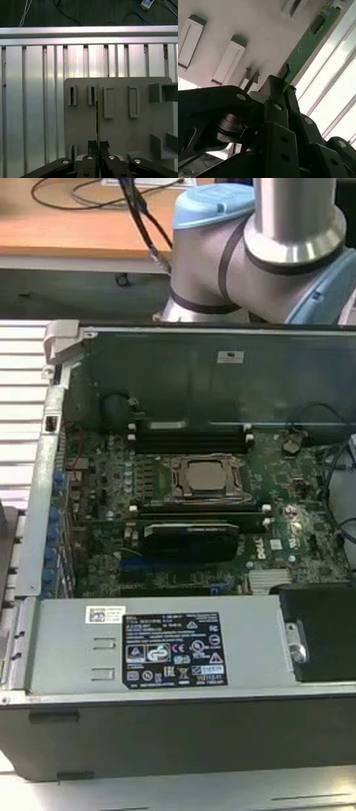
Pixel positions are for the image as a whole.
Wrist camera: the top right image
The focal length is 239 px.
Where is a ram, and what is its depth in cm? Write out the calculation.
Location: (311, 37)
Edge pixels: (290, 68), (333, 7)
Span in pixels = √((333 - 290)² + (68 - 7)²) = 75 px
True span ≈ 4.6 cm
Distance from the camera = focal length · true span / span in pixels = 239 · 4.6 / 75 = 14.7 cm
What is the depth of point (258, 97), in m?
0.138
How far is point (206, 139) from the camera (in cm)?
10.7
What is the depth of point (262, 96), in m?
0.140
